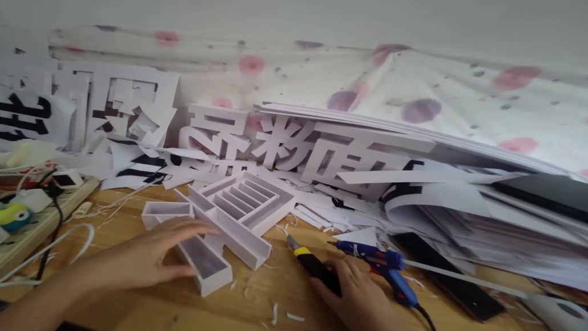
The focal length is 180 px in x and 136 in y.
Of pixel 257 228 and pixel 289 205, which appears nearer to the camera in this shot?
pixel 257 228

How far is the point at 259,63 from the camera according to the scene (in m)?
0.489

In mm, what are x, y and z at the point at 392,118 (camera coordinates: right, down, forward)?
(287, -194, 618)

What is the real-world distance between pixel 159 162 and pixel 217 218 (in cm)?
34.0

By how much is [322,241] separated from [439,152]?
575 mm

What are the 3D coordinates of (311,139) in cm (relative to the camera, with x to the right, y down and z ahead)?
(5.0, -11.3, 59.6)

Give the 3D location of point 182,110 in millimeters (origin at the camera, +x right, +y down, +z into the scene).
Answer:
(-406, -271, 574)

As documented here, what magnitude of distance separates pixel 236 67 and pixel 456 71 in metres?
0.576

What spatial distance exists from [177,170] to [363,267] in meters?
0.551

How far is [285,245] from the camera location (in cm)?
38.9

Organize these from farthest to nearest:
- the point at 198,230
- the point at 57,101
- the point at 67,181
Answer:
the point at 57,101
the point at 67,181
the point at 198,230

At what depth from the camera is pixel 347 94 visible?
56.1 cm

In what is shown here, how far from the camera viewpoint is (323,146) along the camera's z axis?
20.90 inches

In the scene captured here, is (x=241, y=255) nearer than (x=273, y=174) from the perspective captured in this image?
Yes

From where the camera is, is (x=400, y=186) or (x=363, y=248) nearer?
(x=363, y=248)

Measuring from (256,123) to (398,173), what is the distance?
1.461 ft

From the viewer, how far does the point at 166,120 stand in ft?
1.609

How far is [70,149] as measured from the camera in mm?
477

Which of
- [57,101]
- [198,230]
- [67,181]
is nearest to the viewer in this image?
[198,230]

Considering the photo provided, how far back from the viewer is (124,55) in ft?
1.417

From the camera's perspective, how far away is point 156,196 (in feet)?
1.337

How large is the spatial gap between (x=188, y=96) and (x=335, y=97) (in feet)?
1.613

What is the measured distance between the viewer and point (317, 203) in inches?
20.57
